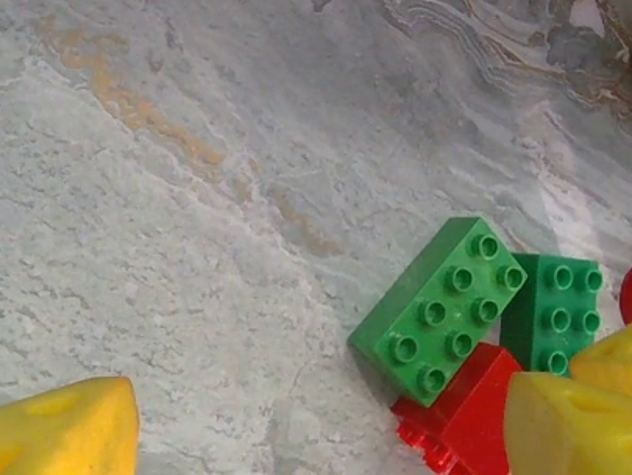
If you swept your eyes down from the top edge of the picture, which of the red brick near (475,416) or the long green brick near (440,307) would you come to first?
A: the long green brick B: the red brick
Answer: A
Seen from the camera, to align the gripper with the red brick near (475,416), should I move the red brick near (475,416) left or right?
A: left B: right
Answer: A
If paint floods the photo upward from the bottom, does the long green brick near (440,307) stay clear of it longer than the red brick near (475,416)?
A: no B: yes
Answer: B
If the arm jogs its gripper a bit to the left in the camera image, does that move it toward or away from the long green brick near (440,307)?
A: away from B: toward
Answer: A
